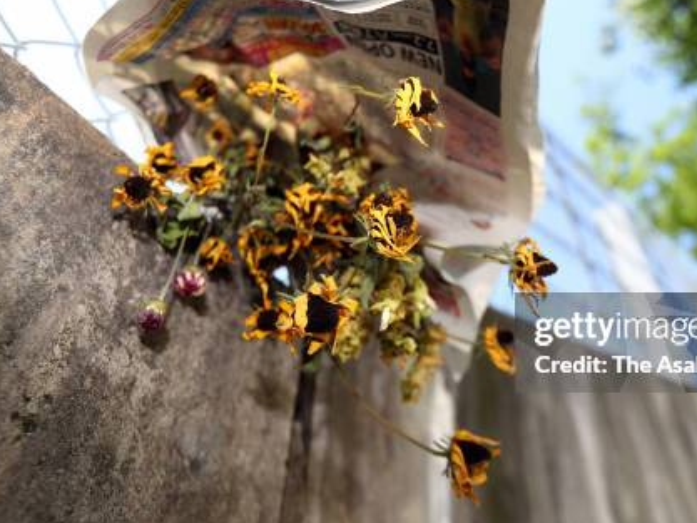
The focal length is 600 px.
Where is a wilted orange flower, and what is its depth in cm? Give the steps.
Position in the image: (321, 313)
Opposite edges: (306, 353), (335, 281)
Span in the image = sqrt((335 - 306)^2 + (353 - 281)^2) = 78 px
Physical span ≈ 3.8 cm
Distance from the camera = focal length * physical span / span in the image = 600 * 3.8 / 78 = 29.2 cm
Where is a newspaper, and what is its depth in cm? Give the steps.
Position in the image: (365, 50)
Opposite edges: (121, 0), (542, 147)
Span in the image = sqrt((542 - 121)^2 + (147 - 0)^2) = 446 px
Physical span ≈ 28.3 cm
Distance from the camera = focal length * physical span / span in the image = 600 * 28.3 / 446 = 38.1 cm
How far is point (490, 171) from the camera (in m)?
0.428
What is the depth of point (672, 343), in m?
0.426
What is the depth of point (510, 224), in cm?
43.9
